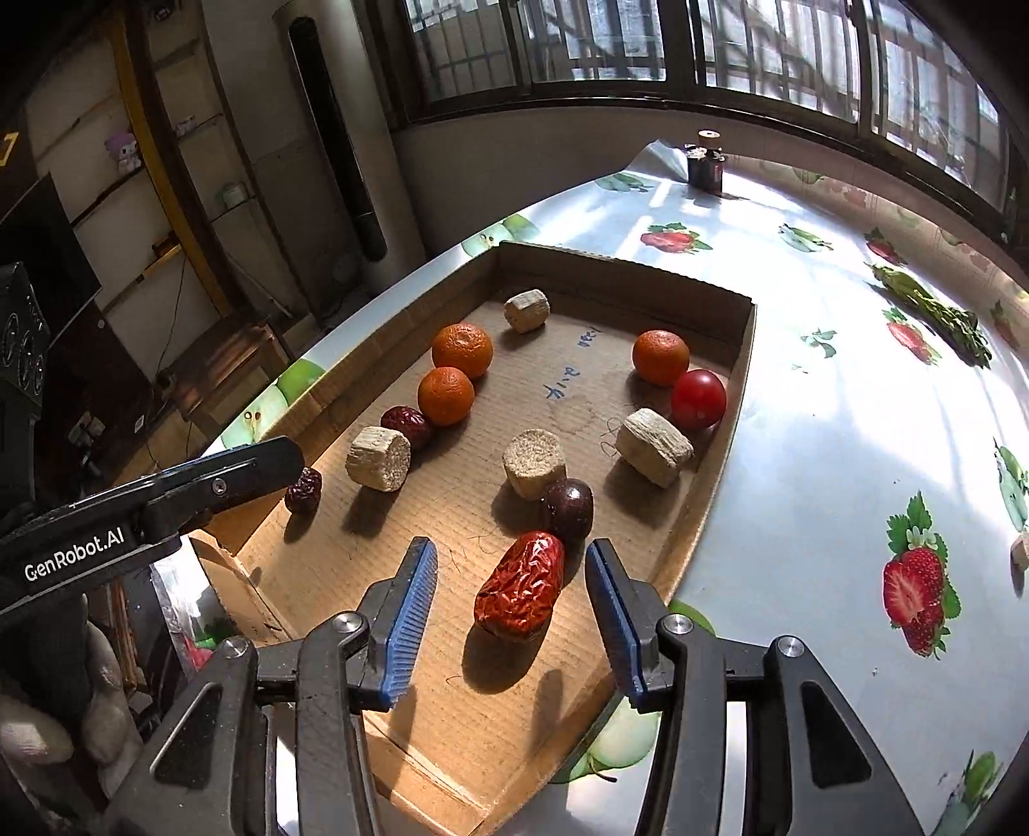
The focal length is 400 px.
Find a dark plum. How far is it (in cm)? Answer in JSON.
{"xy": [566, 504], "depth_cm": 15.0}
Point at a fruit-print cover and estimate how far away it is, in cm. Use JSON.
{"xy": [835, 418], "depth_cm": 18.0}
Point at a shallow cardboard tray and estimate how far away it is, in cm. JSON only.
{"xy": [601, 429], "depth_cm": 20.0}
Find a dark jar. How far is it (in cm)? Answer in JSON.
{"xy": [707, 170], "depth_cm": 42.4}
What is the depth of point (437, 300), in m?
0.267
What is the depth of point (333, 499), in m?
0.201
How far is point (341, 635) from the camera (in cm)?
7.2
